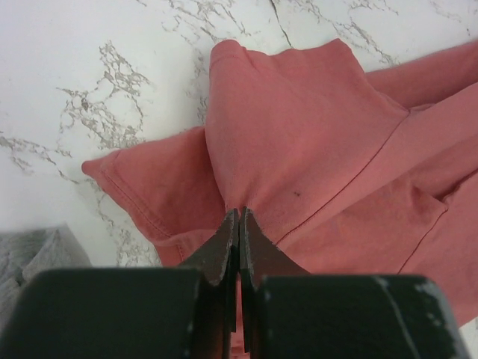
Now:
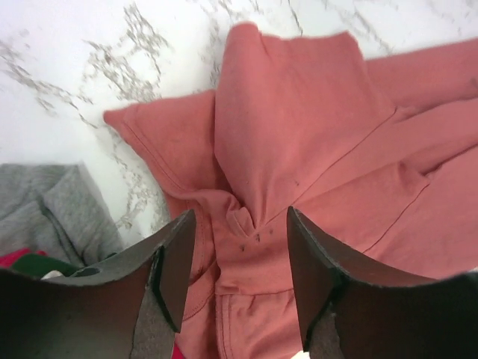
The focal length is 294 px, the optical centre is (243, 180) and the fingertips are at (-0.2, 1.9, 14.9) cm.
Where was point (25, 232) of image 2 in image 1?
[4, 313]
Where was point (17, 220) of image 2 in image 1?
out of view
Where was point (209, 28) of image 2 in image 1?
[192, 59]
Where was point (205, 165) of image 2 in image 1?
[196, 209]
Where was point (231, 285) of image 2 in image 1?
[236, 345]
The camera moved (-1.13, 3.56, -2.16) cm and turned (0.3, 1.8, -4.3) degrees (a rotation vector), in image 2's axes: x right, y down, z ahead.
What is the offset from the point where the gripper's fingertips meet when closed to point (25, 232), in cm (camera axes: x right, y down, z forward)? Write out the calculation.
In image 1: (4, 313)
Lens distortion: small
Without the rotation = (4, 313) rotated by (-0.3, -1.8, 4.3) degrees = (-22, 299)
Shift in y = 299 − 232 = 67 px
Pixels from centre = 299 − 180 = 119 px
Depth = (focal length × move down − pixels from centre × move ahead) ÷ shift = (294 × 3.56 − 119 × (-2.16)) ÷ 67 = (1046.64 − (-257.04)) ÷ 67 = 1303.68 ÷ 67 = 19.5 cm
Right of the camera ≈ -14.6 cm
Down from the camera ≈ 3.5 cm
From the fingertips = (right, down, depth) − fingertips = (-14.6, 3.5, 19.5) − (-0.2, 1.9, 14.9) = (-14.4, 1.6, 4.6) cm
Would closing now pinch that exact spot? no
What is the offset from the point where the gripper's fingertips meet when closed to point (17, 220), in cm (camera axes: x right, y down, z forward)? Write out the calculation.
In image 1: out of view, so can't triangulate
Estimated depth ≈ 18.8 cm
Right of the camera ≈ -14.7 cm
Down from the camera ≈ 2.6 cm
From the fingertips = (right, down, depth) − fingertips = (-14.7, 2.6, 18.8) − (-0.2, 1.9, 14.9) = (-14.5, 0.7, 3.9) cm
Would closing now pinch that exact spot? no
